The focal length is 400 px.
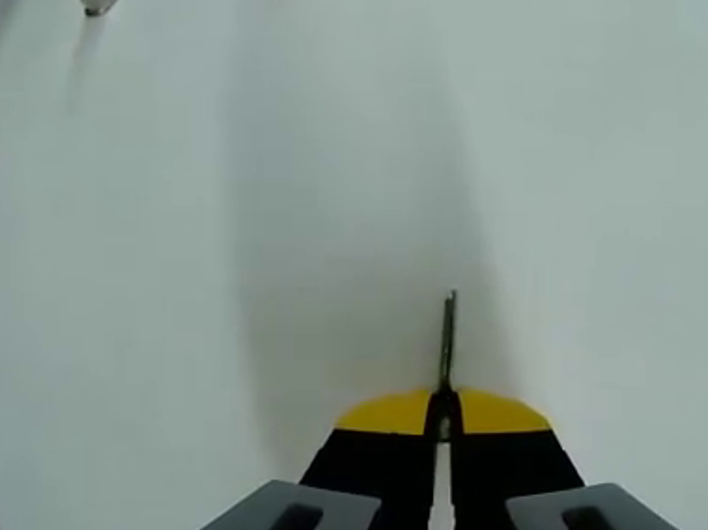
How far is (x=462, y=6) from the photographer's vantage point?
137mm

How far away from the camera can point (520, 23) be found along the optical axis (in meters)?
0.134

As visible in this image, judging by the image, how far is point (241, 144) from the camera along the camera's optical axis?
138 mm

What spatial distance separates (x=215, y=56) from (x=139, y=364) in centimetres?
12.5

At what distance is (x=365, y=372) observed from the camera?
0.127 meters

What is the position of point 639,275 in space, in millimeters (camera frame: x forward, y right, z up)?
(121, 106, -7)

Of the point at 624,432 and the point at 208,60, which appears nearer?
the point at 624,432

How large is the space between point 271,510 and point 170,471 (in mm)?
99

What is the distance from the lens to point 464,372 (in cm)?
12.4

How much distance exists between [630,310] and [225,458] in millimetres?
158

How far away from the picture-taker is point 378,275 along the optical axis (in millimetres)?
129

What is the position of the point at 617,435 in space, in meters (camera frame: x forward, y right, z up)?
(0.116, 0.095, -0.069)

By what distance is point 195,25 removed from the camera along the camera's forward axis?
14.6 centimetres

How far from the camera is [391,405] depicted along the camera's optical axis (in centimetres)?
10.2

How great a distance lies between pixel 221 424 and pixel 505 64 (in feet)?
0.567

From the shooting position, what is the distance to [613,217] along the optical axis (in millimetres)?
124

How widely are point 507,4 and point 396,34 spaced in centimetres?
5.4

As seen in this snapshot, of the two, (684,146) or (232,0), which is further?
(232,0)

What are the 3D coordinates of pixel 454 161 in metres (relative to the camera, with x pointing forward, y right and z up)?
(0.131, 0.035, 0.036)

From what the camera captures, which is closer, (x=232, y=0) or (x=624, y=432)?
(x=624, y=432)
